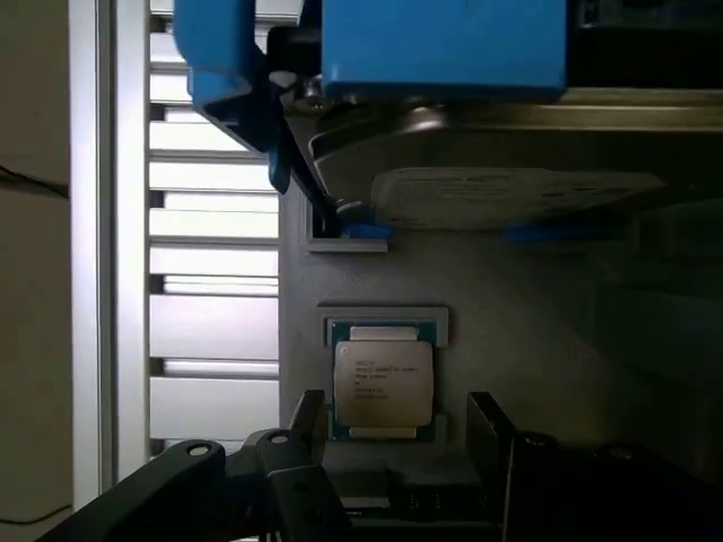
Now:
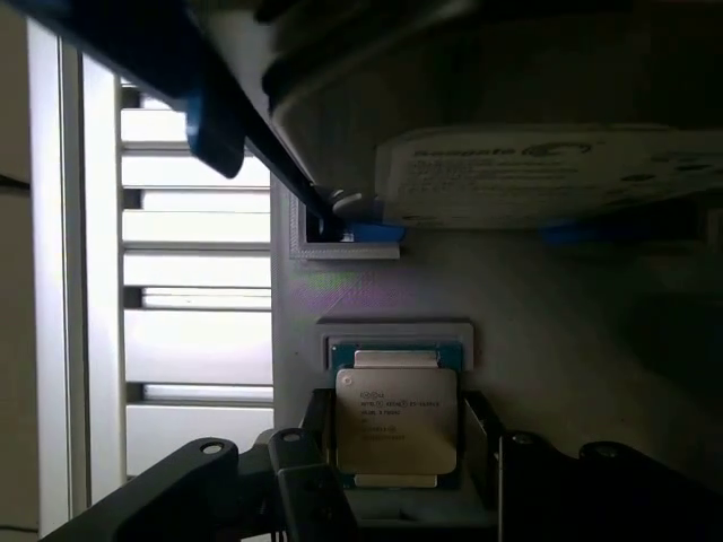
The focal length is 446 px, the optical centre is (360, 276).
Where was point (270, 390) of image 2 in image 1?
[276, 364]
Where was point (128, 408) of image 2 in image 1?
[151, 380]
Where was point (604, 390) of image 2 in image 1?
[557, 364]
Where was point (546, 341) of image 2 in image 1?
[509, 323]
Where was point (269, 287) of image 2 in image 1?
[276, 276]
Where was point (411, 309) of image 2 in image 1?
[397, 295]
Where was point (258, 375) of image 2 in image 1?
[265, 351]
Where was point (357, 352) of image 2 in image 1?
[352, 328]
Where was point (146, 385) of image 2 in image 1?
[166, 360]
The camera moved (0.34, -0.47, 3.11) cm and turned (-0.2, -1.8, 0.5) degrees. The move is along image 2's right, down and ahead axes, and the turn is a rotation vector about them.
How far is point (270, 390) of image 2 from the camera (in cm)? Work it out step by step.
Match in image 1: (276, 364)
Lens distortion: small
Without the rotation = (276, 364) rotated by (0.2, 1.8, -0.5) degrees = (291, 363)
Shift in y = 363 - 390 = -27 px
Pixels from centre = 363 - 276 = 87 px
Depth = (focal length * move down - pixels from centre * move ahead) / shift = (446 * (-0.47) - 87 * 3.11) / (-27) = (-209.62 - 270.57) / (-27) = -480.19 / (-27) = 17.8 cm
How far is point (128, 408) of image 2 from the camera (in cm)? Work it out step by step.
Match in image 1: (151, 380)
Lens distortion: small
Without the rotation = (151, 380) rotated by (0.2, 1.8, -0.5) degrees = (169, 379)
Shift in x = 169 - 128 = 41 px
Pixels from centre = 169 - 360 = -191 px
Depth = (focal length * move right - pixels from centre * move ahead) / shift = (446 * 0.34 - (-191) * 3.11) / 41 = (151.64 - (-594.01)) / 41 = 745.65 / 41 = 18.2 cm
